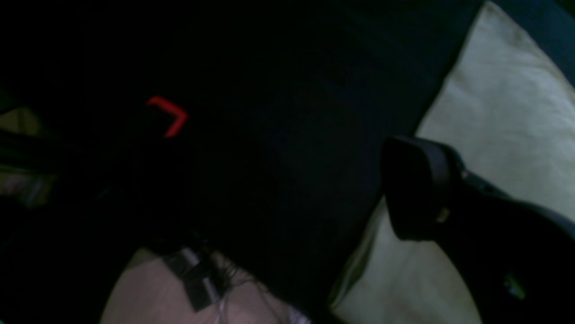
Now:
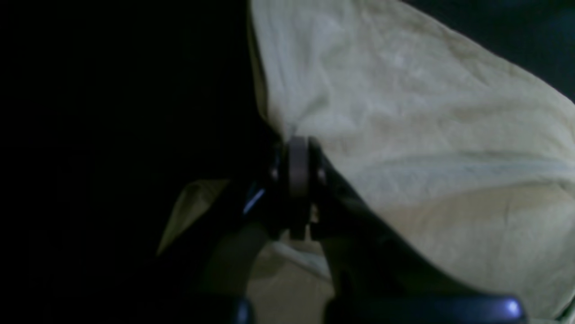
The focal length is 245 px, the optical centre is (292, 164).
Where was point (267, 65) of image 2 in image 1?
[452, 100]
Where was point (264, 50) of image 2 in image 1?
[450, 93]
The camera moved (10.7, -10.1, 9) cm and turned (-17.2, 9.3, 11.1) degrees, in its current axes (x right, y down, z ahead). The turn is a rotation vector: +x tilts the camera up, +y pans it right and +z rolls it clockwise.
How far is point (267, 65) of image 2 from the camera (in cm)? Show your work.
Match in image 1: (452, 100)
Lens distortion: small
With the camera's turn undone = (452, 100) rotated by (17.2, -9.3, -11.1) degrees = (396, -7)
Disparity in x = 396 - 267 = 129 px
Pixels from centre = 396 - 292 = 104 px
Depth = (focal length * move right - pixels from centre * move ahead) / disparity = (245 * 10.7 - 104 * 9) / 129 = (2621.5 - 936) / 129 = 1685.5 / 129 = 13.1 cm
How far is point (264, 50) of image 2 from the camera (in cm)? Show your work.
Match in image 1: (450, 93)
Lens distortion: small
With the camera's turn undone = (450, 93) rotated by (17.2, -9.3, -11.1) degrees = (394, -15)
Disparity in x = 394 - 264 = 130 px
Pixels from centre = 394 - 292 = 102 px
Depth = (focal length * move right - pixels from centre * move ahead) / disparity = (245 * 10.7 - 102 * 9) / 130 = (2621.5 - 918) / 130 = 1703.5 / 130 = 13.1 cm
